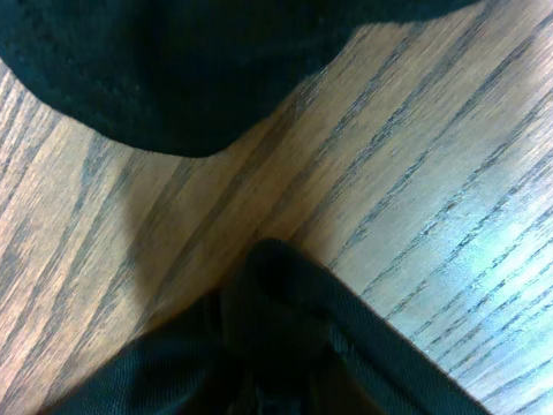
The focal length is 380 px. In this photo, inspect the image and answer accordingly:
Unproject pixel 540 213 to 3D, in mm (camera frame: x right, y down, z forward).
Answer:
(60, 1, 84)

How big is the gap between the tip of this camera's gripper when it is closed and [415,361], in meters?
0.04

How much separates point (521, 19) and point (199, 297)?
94 millimetres

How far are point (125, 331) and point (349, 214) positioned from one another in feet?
0.23

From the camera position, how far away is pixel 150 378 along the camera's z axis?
10.0 cm

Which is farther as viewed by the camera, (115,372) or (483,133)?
(115,372)

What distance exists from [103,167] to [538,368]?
122mm

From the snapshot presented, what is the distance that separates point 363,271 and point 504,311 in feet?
0.12

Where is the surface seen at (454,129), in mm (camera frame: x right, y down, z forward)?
(38, -17, 79)

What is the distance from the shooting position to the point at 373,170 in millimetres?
83

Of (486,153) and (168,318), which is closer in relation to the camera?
(486,153)

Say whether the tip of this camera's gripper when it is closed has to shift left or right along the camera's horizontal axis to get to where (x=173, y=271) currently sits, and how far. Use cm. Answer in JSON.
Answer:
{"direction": "left", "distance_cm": 2.7}

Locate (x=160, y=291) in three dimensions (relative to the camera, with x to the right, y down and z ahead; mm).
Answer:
(-30, 22, 98)

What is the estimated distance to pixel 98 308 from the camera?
102 mm

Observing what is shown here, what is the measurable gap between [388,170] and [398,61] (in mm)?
23

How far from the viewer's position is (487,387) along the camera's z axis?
0.10 m

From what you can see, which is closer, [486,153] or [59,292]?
[486,153]

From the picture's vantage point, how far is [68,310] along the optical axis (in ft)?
0.34

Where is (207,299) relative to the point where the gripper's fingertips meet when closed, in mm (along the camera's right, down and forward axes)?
(-18, -11, 2)

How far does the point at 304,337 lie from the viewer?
0.08 metres

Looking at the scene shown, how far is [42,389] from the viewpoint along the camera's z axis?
113 millimetres

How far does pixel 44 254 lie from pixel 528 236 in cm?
12.0

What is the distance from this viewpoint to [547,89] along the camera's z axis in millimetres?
75

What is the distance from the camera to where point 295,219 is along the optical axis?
0.291ft
